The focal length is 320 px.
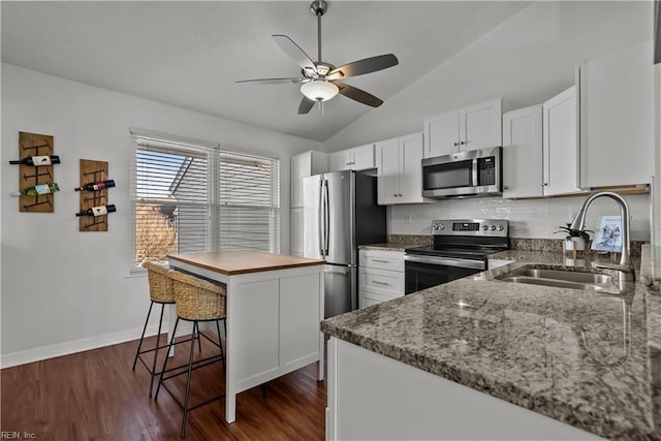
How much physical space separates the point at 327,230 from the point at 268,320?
5.94 feet

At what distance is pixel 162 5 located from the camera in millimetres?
2381

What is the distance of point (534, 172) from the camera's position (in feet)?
9.09

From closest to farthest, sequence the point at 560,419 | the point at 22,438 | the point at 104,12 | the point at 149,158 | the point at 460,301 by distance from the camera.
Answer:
the point at 560,419, the point at 460,301, the point at 22,438, the point at 104,12, the point at 149,158

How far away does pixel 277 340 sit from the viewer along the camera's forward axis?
2.25 m

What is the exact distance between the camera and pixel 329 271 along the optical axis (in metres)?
3.88

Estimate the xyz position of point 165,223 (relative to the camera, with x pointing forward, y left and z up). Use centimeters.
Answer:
(355, 182, -3)

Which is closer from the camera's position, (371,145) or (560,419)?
(560,419)

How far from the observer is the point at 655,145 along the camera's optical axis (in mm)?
1770

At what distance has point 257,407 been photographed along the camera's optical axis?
2.10 meters

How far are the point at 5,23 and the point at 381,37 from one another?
296 centimetres

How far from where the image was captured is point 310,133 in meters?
4.75

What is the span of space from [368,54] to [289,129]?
5.32 feet

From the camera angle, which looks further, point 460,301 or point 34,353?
point 34,353

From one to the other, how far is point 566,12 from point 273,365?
12.8 ft

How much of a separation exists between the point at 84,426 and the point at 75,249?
171 centimetres

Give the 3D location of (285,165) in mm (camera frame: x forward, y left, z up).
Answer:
(4625, 646, 787)

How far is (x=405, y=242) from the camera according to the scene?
4031 millimetres

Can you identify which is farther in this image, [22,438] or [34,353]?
[34,353]

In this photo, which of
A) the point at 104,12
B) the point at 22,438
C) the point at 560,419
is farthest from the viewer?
the point at 104,12

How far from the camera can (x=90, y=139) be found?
3.07 meters

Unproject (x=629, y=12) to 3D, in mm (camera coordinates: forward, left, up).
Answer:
(2611, -2427, 1685)

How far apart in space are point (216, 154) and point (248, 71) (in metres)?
1.14
